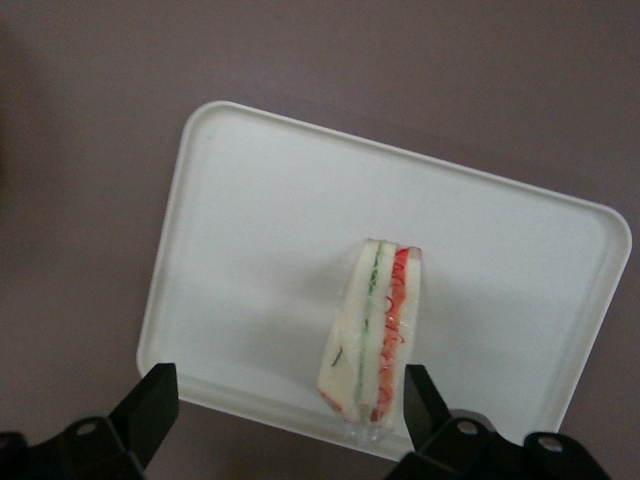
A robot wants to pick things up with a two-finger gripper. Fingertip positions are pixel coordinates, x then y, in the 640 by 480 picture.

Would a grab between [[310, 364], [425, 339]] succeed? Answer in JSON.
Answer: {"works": true}

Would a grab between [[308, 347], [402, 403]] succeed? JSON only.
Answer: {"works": true}

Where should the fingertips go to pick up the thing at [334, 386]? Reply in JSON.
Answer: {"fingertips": [[324, 309], [422, 344]]}

